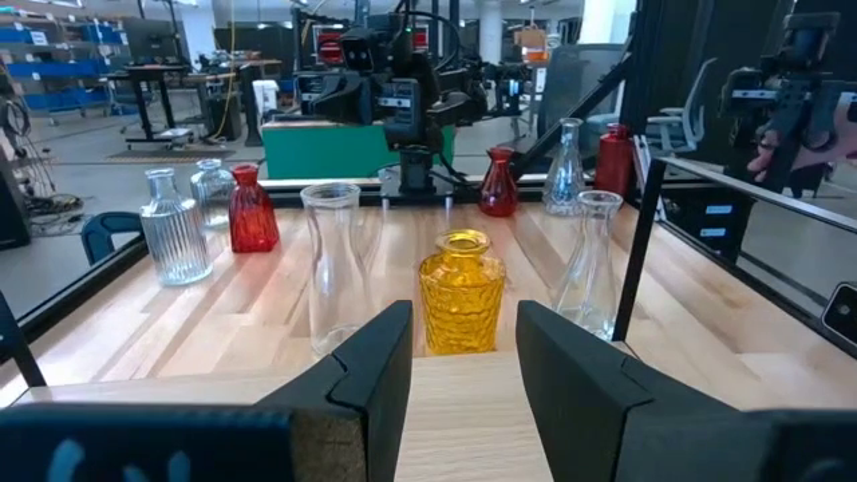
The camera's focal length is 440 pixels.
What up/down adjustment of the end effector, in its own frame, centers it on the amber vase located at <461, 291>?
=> 9.6 cm down
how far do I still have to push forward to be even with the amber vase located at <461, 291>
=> 21.3 cm
